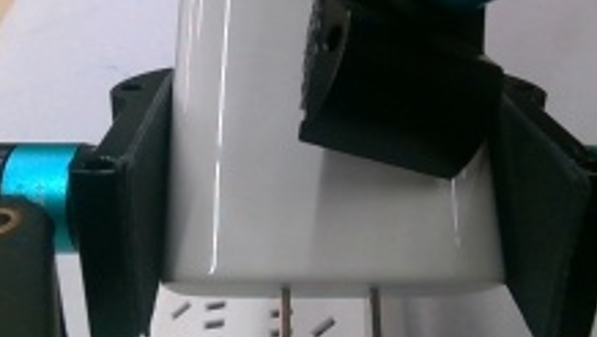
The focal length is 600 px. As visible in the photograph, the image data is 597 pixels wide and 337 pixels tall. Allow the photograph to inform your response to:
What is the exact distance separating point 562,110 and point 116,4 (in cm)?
32.5

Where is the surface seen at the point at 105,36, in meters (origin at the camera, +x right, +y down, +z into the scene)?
(-0.135, -0.092, 0.404)

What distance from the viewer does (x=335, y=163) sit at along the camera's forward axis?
88 millimetres

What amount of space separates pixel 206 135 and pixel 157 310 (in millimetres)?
146

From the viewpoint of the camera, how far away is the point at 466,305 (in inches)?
7.83

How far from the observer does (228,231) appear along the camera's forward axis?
84 millimetres

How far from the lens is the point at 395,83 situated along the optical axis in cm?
7.8

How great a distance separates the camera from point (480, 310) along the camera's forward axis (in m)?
0.197

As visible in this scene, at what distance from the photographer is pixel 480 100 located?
0.083 m

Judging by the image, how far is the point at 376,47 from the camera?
0.076m

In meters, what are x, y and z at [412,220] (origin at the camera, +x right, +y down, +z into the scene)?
(0.016, 0.007, 0.089)

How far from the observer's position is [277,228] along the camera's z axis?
0.085 metres

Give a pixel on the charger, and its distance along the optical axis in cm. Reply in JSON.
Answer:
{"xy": [247, 141], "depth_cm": 8.6}

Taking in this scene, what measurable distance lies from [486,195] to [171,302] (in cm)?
15.0

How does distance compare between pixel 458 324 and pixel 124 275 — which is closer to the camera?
pixel 124 275

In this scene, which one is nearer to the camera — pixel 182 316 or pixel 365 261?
pixel 365 261
